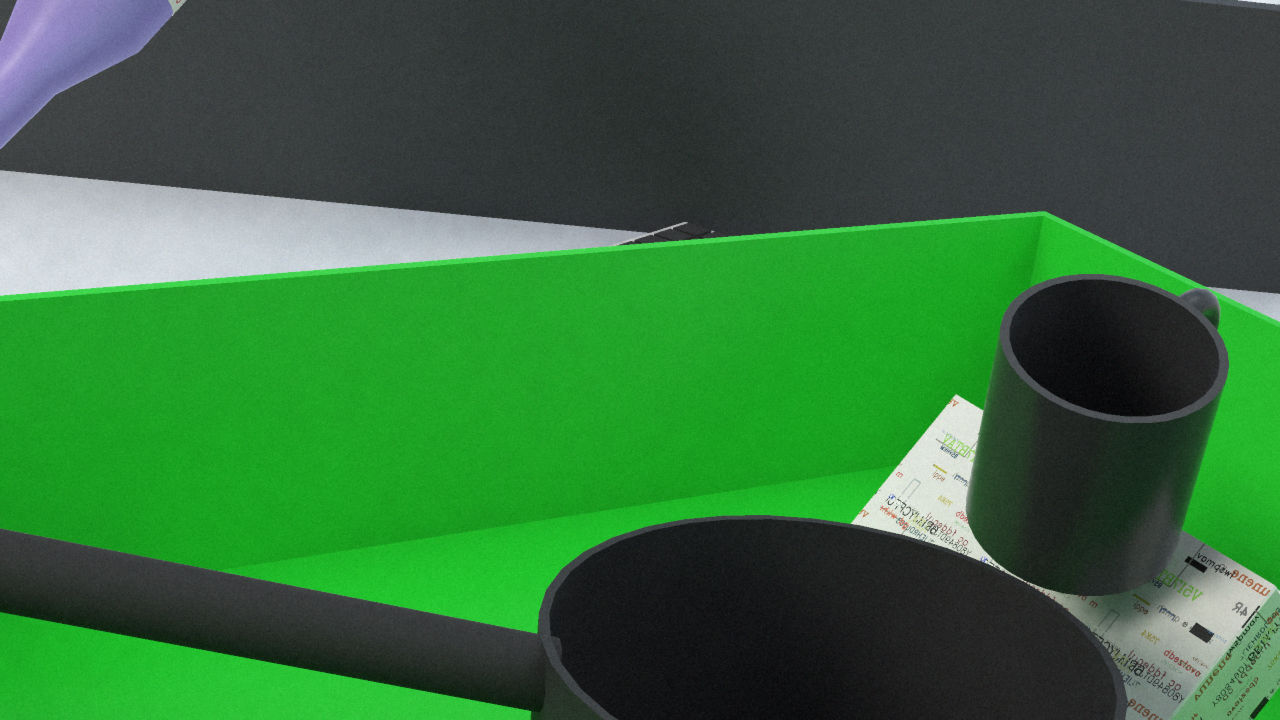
<question>Estimate the distance from the camera to the point at (1060, 537). Use millimeters.</question>
<answer>about 702 mm</answer>
<question>How far is the mug at (1083, 466) from where the picture was taken in millimeters?</question>
<answer>about 680 mm</answer>
<question>Is the point at (880, 562) or the point at (718, 505) the nearer one?</question>
<answer>the point at (880, 562)</answer>
<question>From where this photo was taken, how far away is the point at (745, 40) in millimeters?</question>
<answer>about 1249 mm</answer>
<question>closer to camera: the point at (569, 407) or the point at (481, 713)?</question>
<answer>the point at (481, 713)</answer>
<question>Looking at this photo, what's the depth of the point at (22, 107) in millimeters?</question>
<answer>about 943 mm</answer>
